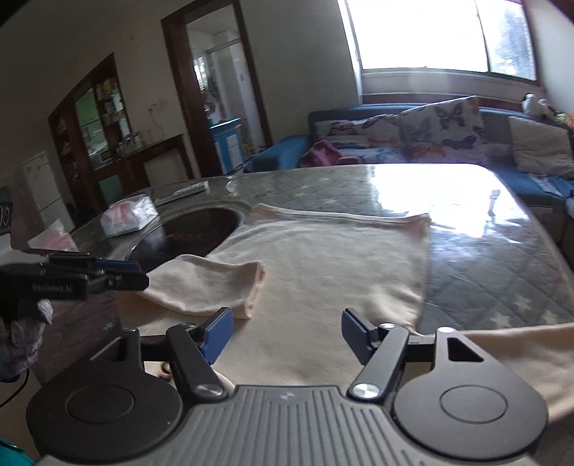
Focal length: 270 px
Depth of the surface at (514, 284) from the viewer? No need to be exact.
From where the picture was taken, the surface at (514, 284) is about 8 in away.
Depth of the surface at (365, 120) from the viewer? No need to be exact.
From where the picture was taken, the surface at (365, 120) is about 67 in away.
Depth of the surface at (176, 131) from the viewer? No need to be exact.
From where the picture was taken, the surface at (176, 131) is about 96 in away.
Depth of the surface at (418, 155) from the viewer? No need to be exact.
From where the picture was taken, the surface at (418, 155) is about 62 in away.
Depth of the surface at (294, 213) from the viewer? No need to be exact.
From where the picture was taken, the surface at (294, 213) is about 17 in away.
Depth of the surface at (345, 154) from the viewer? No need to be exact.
From where the picture was taken, the surface at (345, 154) is about 63 in away.
